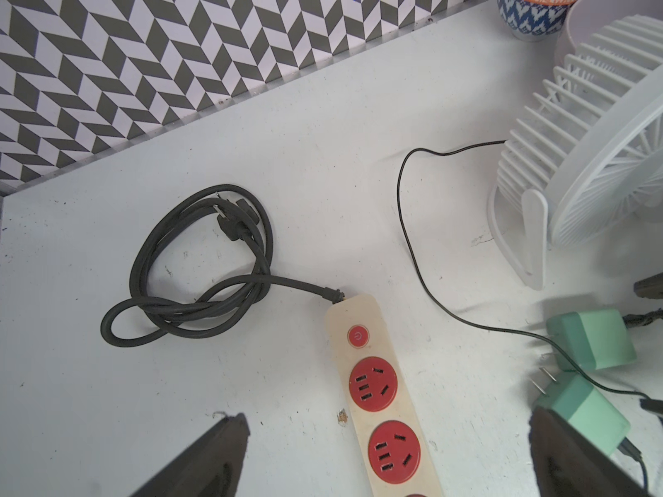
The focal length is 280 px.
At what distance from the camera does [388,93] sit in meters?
0.35

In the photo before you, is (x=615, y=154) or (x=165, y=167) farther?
(x=165, y=167)

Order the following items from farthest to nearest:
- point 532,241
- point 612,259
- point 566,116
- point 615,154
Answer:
point 612,259
point 532,241
point 566,116
point 615,154

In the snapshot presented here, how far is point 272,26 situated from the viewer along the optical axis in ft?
1.17

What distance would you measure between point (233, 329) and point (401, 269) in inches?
6.69

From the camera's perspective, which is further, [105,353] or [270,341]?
[105,353]

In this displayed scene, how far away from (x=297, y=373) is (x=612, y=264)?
0.29 m

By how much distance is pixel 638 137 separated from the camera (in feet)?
0.47

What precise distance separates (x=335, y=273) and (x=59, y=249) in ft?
1.12

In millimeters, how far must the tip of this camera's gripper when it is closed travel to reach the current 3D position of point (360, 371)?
120

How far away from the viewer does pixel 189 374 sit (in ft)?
0.88

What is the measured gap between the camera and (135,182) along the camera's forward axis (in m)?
0.38

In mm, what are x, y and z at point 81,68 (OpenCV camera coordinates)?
(-271, -183, 342)

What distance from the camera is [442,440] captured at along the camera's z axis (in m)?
0.08

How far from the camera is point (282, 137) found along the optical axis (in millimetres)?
356

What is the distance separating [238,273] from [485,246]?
0.802 feet

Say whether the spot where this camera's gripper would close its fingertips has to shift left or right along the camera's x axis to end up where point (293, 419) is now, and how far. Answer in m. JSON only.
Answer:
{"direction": "left", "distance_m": 0.040}

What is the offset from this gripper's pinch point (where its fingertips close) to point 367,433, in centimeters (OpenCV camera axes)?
(1.7, 6.9, 10.0)

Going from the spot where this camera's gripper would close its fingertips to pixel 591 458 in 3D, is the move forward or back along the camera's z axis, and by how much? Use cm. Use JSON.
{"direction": "back", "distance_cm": 3.6}

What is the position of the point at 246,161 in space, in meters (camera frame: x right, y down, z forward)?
(-0.099, -0.097, 0.350)

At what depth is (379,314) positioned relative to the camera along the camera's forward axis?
224 mm

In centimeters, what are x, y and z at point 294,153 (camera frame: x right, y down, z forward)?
(-4.1, -10.6, 34.3)

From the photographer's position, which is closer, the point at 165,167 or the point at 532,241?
the point at 532,241

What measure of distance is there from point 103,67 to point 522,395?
0.52m

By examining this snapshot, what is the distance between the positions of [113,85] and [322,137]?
0.25 meters

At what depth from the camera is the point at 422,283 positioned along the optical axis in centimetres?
24.9

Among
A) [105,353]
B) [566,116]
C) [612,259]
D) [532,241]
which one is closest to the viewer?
[566,116]
